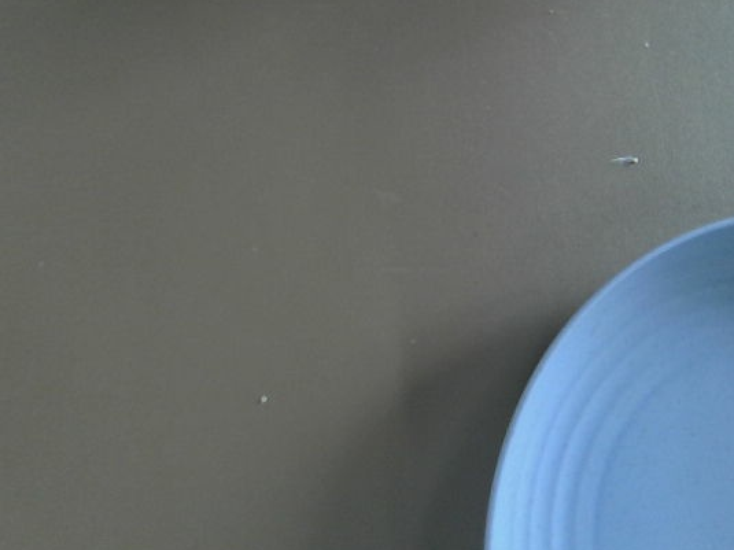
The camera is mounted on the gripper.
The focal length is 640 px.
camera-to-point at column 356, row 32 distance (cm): 24
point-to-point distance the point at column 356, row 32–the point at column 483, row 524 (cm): 19
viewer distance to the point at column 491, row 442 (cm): 23
